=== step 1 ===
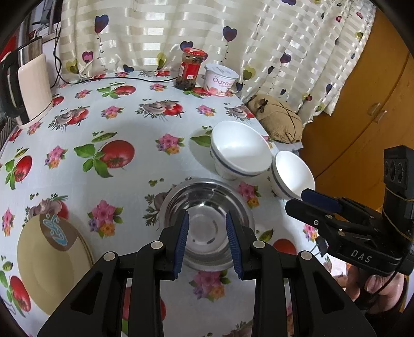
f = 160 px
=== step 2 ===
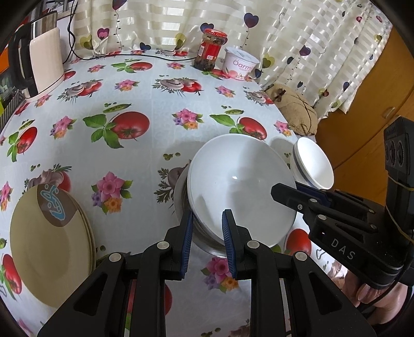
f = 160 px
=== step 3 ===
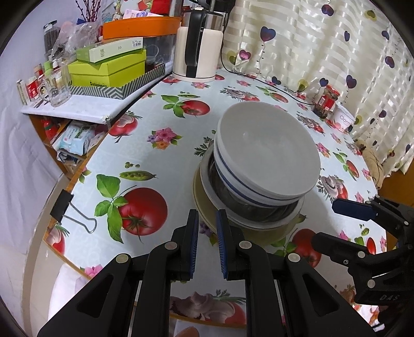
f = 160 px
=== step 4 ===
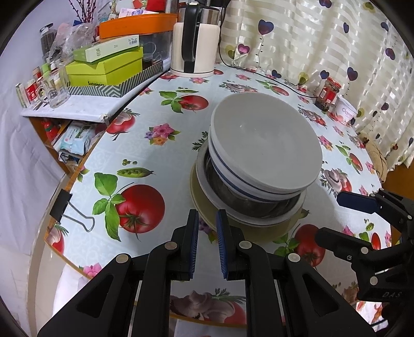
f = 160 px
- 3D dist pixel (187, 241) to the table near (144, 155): 0.185 m.
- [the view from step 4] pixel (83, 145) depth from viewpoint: 0.504 m.
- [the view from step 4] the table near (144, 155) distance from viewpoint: 0.233 m.
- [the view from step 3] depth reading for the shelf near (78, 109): 0.297 m.
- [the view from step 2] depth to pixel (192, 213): 0.117 m.
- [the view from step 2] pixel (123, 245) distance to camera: 0.153 m.
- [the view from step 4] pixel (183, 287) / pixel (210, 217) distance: 0.085 m.
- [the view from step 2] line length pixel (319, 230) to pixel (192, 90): 0.353 m.
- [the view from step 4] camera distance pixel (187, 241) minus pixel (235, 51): -0.394 m.
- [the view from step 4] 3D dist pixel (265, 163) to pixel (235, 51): 0.591 m.
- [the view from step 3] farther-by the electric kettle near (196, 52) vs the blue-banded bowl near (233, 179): 0.190 m.
